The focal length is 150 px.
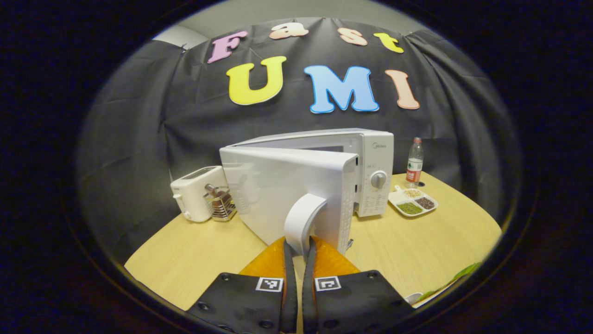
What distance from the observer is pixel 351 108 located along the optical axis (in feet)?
2.10

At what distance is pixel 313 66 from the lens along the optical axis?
59.5cm

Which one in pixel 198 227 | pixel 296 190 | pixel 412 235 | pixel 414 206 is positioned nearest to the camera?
pixel 296 190

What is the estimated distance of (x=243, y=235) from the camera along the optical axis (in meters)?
0.38

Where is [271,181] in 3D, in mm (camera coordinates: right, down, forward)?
(-29, 17, 171)

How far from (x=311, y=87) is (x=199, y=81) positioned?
0.70 m

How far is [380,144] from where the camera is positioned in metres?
0.30

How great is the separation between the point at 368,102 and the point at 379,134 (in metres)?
0.48

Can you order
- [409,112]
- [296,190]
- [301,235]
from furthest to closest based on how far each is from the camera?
[409,112], [296,190], [301,235]

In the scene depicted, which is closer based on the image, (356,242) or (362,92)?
(356,242)

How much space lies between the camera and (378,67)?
22.09 inches

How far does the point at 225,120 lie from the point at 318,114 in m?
0.48

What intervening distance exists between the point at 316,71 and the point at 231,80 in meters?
0.46

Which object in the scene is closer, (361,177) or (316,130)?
(361,177)

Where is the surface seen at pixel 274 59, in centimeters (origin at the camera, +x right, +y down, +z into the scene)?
(-12.0, -67.6, 58.9)

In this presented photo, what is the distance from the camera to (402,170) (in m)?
0.68

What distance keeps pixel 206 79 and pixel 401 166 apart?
4.203ft

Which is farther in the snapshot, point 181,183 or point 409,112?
point 409,112

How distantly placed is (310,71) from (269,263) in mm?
835

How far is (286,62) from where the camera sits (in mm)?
594

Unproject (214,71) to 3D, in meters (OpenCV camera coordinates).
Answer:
(-0.497, -0.671, 0.605)

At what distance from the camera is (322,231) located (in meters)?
0.13

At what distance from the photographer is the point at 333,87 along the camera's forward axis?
62.0 centimetres
